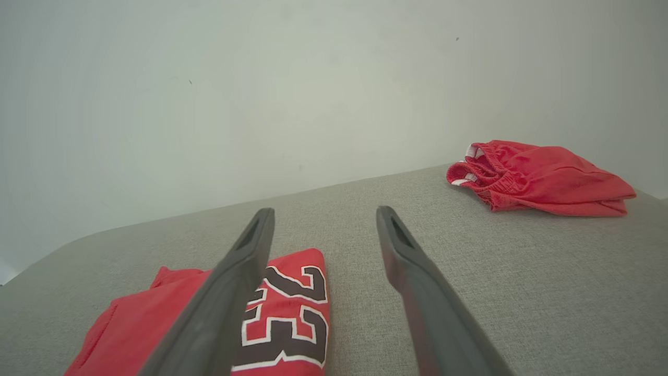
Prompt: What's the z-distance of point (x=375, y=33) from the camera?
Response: approximately 51.6 centimeters

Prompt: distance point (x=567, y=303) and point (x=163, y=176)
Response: approximately 78.7 centimeters

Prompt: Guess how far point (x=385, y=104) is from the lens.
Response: approximately 57.9 centimeters

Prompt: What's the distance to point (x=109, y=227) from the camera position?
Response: approximately 72.2 centimeters

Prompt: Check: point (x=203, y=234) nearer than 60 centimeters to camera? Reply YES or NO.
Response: YES

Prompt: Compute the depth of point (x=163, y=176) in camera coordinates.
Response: approximately 65.7 centimeters

